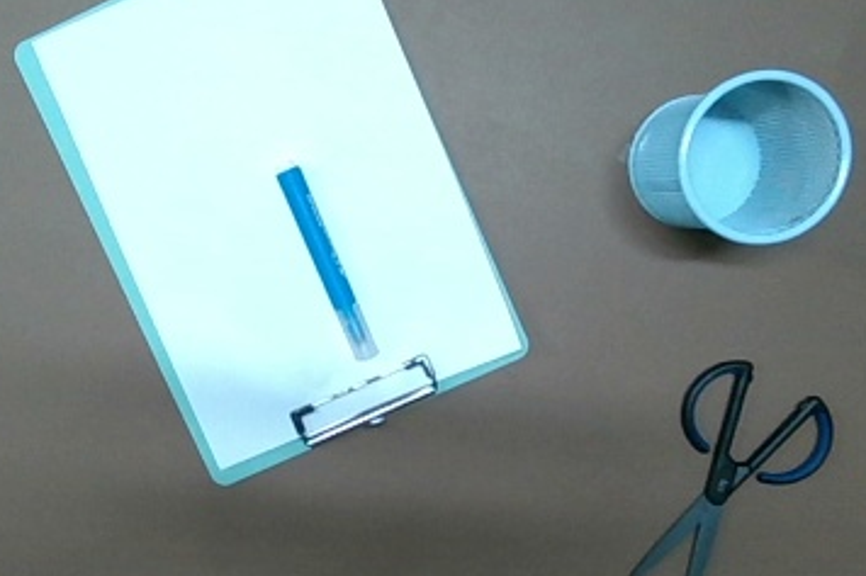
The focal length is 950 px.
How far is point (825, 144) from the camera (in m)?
0.495
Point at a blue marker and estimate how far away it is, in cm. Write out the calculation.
Location: (300, 200)
Endpoints: (287, 169), (367, 359)
Apparent span = √((367 - 287)² + (359 - 169)²) = 206 px
Actual span ≈ 13.0 cm
Depth = focal length × actual span / apparent span = 950 × 13.0 / 206 = 60.0 cm
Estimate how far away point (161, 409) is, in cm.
61.3
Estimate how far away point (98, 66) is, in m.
0.589
